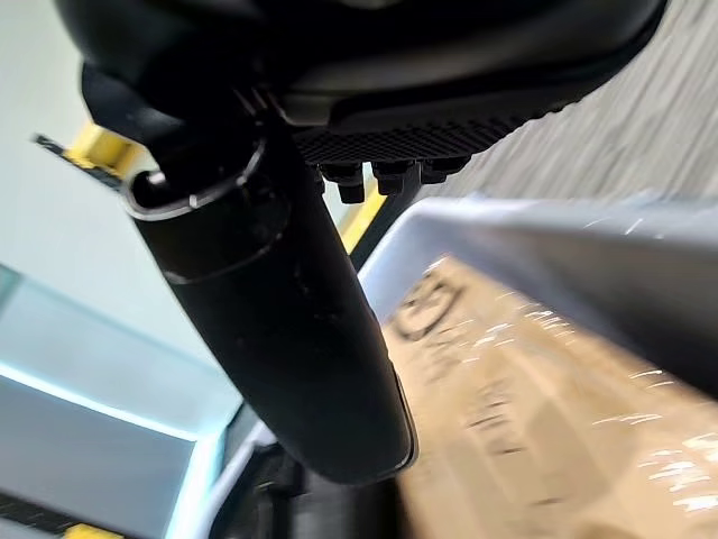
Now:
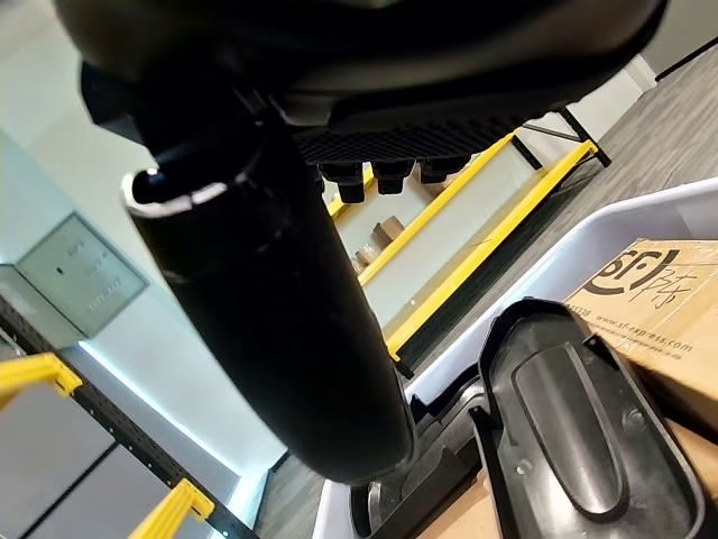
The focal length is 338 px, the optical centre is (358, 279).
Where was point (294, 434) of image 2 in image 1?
on the gripper
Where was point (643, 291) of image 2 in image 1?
[422, 353]
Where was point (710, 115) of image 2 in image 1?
hidden
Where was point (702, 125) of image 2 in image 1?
hidden
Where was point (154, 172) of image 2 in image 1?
on the gripper
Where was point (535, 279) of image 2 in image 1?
hidden
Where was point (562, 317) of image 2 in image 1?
hidden
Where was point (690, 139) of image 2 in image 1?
hidden
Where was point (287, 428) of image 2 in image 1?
on the gripper
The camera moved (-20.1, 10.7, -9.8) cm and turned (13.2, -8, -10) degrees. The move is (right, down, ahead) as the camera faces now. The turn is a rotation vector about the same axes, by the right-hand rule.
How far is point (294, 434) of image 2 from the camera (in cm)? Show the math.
In image 1: it moves with the camera, so can't triangulate
Estimated depth ≈ 6.6 cm
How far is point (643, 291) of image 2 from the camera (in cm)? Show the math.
In image 1: (422, 353)
Lens distortion: small
Without the rotation = (422, 353) rotated by (-13.2, 8, 10) degrees = (457, 461)
Parallax in x = 457 - 643 = -186 px
Pixels from centre = 457 - 358 = 99 px
Depth = (focal length × move right - pixels from centre × move ahead) / parallax = (338 × (-20.1) - 99 × (-9.8)) / (-186) = (-6793.8 - (-970.2)) / (-186) = -5823.6 / (-186) = 31.3 cm
